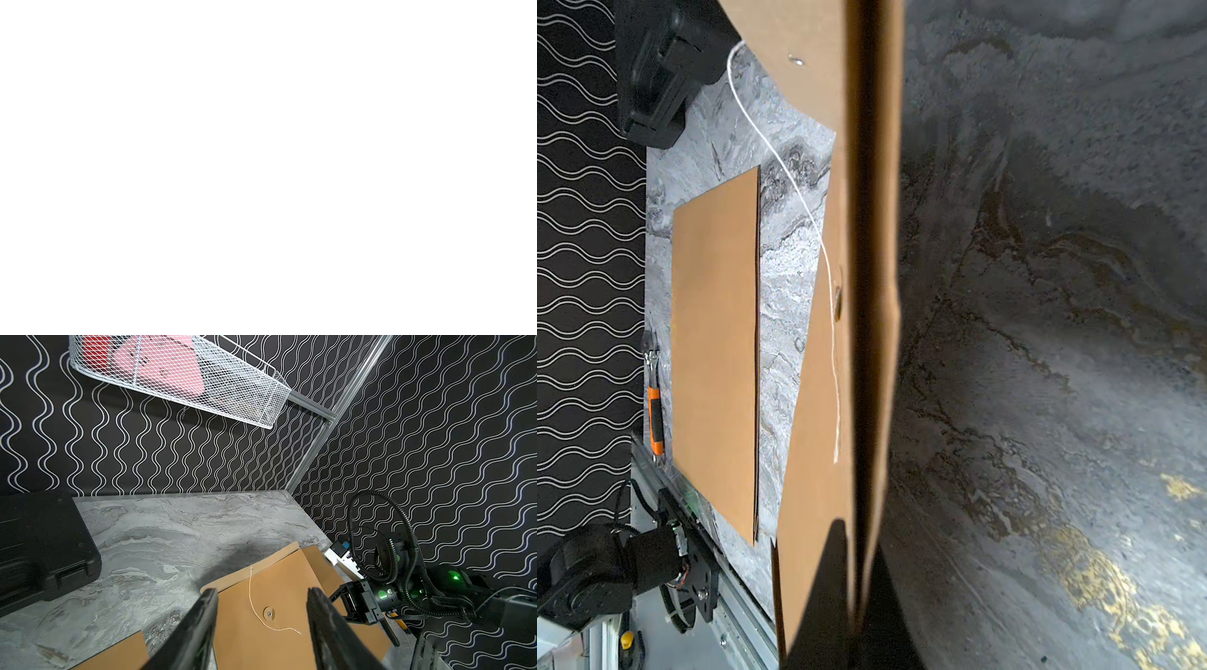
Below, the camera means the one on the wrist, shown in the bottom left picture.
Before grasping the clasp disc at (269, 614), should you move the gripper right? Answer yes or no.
yes
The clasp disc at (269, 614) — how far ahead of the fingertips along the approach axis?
0.178 m
